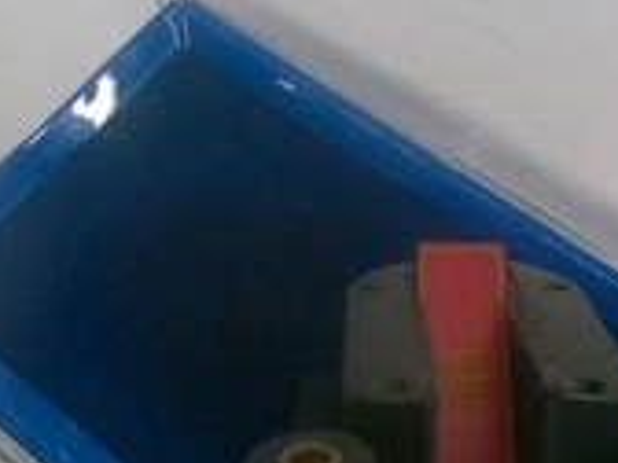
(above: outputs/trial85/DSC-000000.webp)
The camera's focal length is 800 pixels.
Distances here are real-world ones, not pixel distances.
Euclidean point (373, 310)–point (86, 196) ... 8 cm
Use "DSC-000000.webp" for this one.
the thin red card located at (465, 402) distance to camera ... 9 cm
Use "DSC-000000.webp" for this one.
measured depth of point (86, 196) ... 15 cm
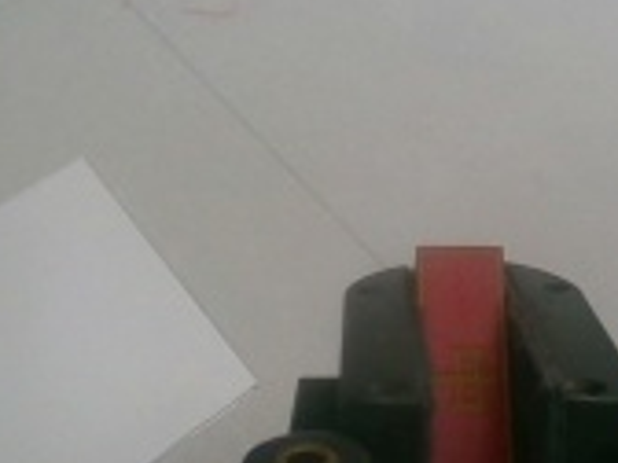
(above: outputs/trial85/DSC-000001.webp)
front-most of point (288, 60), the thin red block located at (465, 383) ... the thin red block located at (465, 383)
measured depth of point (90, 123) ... 27 cm
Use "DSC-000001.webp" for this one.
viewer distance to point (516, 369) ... 9 cm
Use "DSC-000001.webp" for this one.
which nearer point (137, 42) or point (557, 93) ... point (557, 93)
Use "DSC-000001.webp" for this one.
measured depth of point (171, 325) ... 22 cm
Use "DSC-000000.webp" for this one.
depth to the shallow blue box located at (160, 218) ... 15 cm
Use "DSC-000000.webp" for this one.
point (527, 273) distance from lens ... 11 cm
